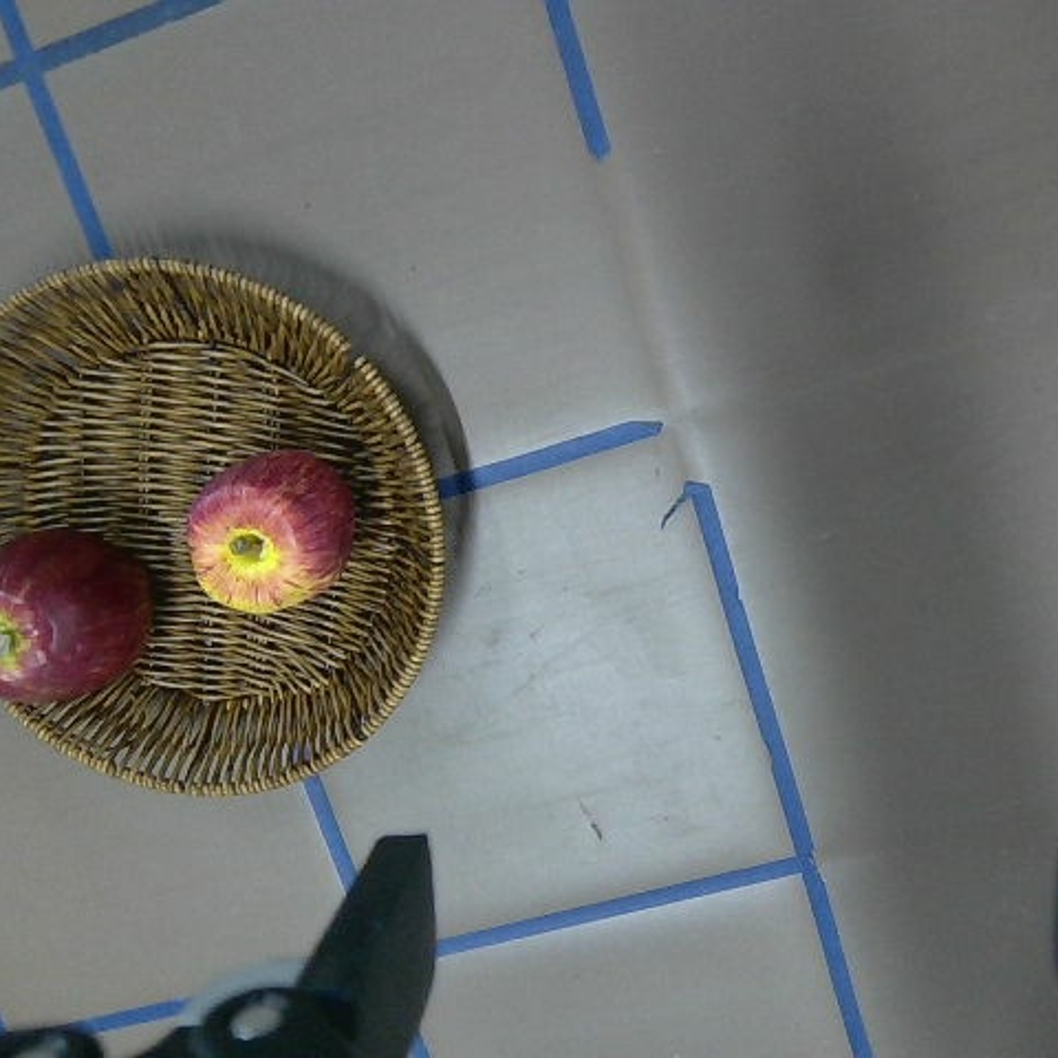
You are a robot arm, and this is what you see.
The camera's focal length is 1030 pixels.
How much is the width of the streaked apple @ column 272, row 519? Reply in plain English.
The width of the streaked apple @ column 272, row 519 is 6.9 centimeters.

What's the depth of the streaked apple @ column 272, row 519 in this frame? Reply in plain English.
The distance from the camera to the streaked apple @ column 272, row 519 is 42.6 centimeters.

